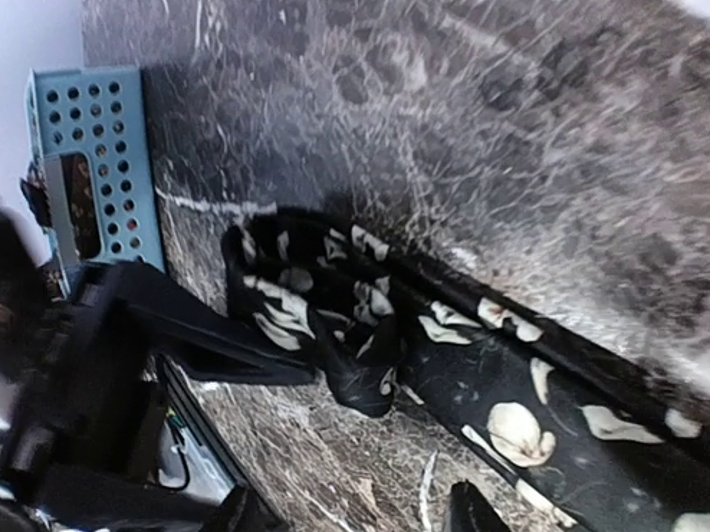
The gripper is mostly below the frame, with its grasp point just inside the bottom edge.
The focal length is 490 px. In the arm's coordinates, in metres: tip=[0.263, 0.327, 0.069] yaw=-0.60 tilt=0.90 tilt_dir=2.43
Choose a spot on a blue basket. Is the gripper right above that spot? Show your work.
Blue basket: pixel (85, 111)
Where the gripper would land: (493, 415)
Offset right in the image ≈ -0.314 m
Offset up in the image ≈ 0.073 m
Image right, in the arm's axes = (cos(yaw), sin(yaw)) = (cos(-0.60), sin(-0.60)) = (0.825, -0.565)
Image up, in the arm's axes = (-sin(yaw), cos(yaw)) = (0.565, 0.825)
Move = offset right × image right + offset up × image up = -0.314 × (0.825, -0.565) + 0.073 × (0.565, 0.825) = (-0.218, 0.238) m
Target = tip + move = (0.263, 0.327) + (-0.218, 0.238) = (0.045, 0.565) m
Distance to move = √((-0.218)² + 0.238²) = 0.323 m
Lined up (within 0.02 m)? 0.323 ≥ 0.02, so no
